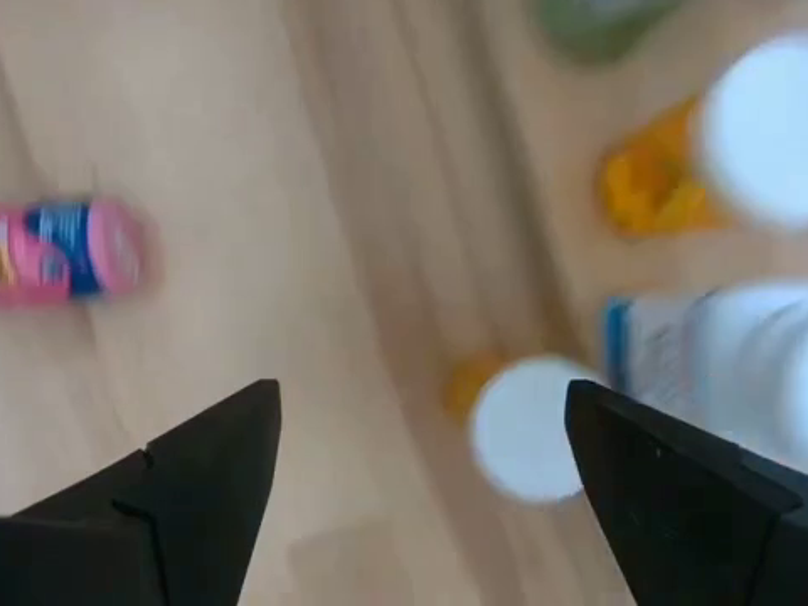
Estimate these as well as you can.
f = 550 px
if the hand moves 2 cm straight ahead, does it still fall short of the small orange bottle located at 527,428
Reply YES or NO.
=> YES
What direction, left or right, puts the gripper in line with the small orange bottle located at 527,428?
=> right
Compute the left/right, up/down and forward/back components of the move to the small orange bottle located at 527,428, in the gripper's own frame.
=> right 3.5 cm / down 3.9 cm / forward 4.9 cm
